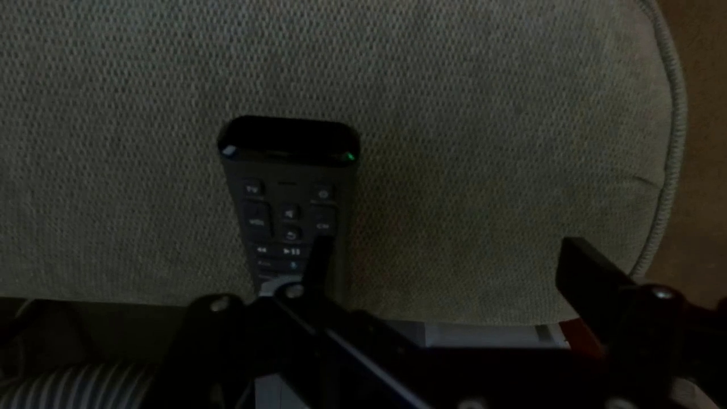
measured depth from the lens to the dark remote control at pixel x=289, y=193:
15.9 centimeters
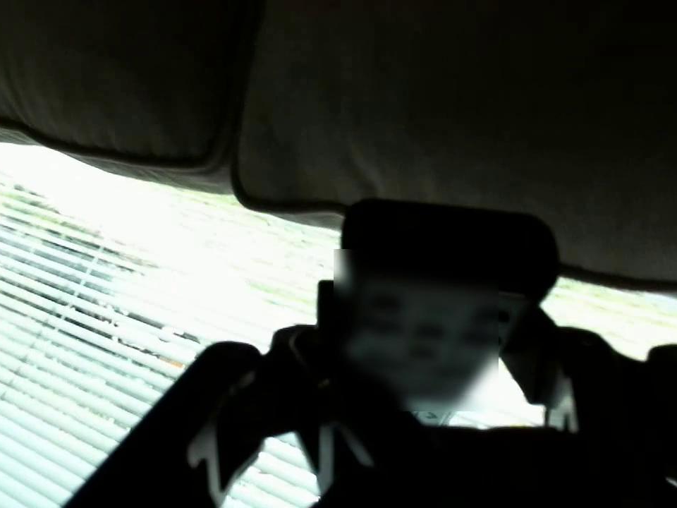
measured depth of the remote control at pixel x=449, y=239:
12.1 centimeters
